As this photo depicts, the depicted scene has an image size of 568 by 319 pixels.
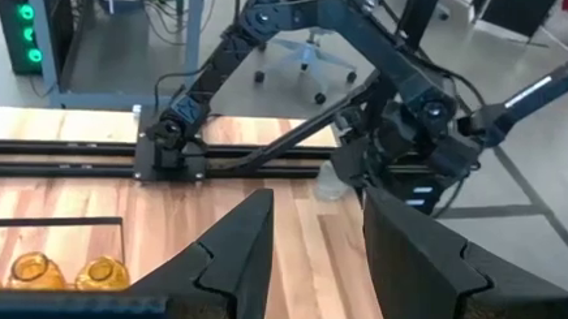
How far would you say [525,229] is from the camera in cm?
212.6

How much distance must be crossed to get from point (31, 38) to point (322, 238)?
6.606 feet

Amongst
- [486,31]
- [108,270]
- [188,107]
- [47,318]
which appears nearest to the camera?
[47,318]

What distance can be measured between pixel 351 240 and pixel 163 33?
220.9 centimetres

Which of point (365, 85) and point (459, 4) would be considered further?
point (459, 4)

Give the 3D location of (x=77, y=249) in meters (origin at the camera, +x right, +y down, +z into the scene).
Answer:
(-0.314, 0.136, 0.647)

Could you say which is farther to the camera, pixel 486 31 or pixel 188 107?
pixel 486 31

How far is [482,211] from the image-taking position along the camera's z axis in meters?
2.17

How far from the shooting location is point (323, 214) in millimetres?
797

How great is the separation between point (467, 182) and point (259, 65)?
1.39 meters

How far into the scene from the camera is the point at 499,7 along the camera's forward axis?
380.6cm

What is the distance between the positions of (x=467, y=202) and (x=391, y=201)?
90.53 inches

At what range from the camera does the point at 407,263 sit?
79 mm

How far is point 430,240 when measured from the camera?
0.251ft

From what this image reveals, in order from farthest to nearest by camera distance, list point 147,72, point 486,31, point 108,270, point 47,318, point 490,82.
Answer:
point 486,31
point 490,82
point 147,72
point 108,270
point 47,318

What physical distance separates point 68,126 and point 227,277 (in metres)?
0.87

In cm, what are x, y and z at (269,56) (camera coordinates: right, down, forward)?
(-9.9, -67.1, 271.3)

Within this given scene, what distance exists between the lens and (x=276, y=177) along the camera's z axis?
0.84m

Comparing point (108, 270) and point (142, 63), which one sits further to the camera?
point (142, 63)

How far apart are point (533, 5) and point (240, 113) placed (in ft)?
10.40

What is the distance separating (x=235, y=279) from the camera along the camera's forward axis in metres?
0.06

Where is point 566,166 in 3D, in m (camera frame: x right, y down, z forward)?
(1.760, 0.040, 2.614)

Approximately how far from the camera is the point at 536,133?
110.78 inches
